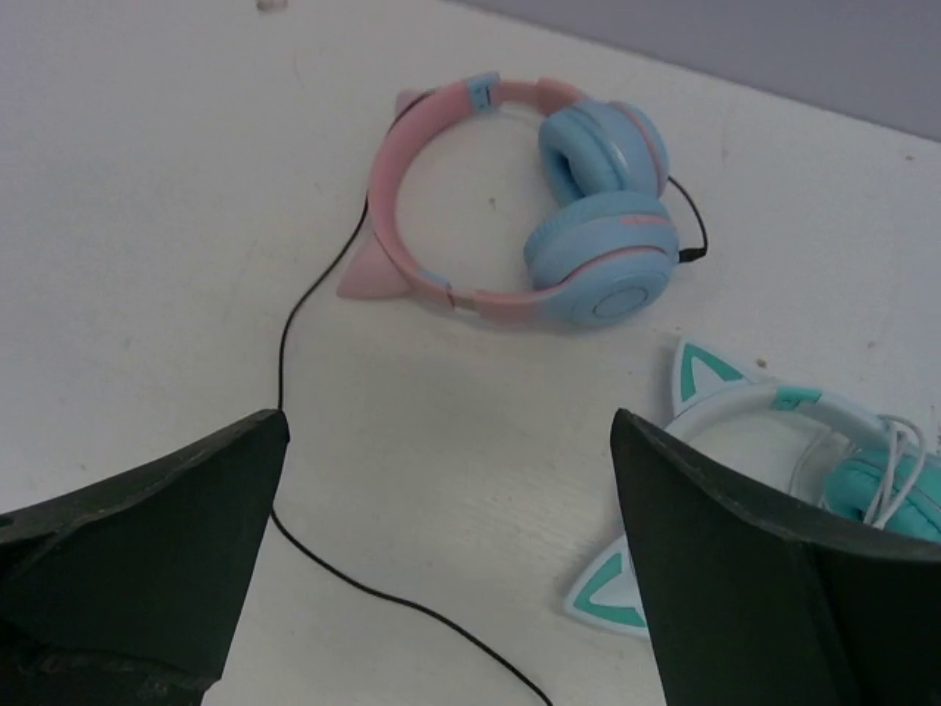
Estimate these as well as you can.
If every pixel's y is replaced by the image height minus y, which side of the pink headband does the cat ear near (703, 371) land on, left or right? right
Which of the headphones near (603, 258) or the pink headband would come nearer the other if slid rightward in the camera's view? the pink headband
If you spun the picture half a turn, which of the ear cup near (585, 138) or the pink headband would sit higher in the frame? the pink headband
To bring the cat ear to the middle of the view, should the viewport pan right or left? right
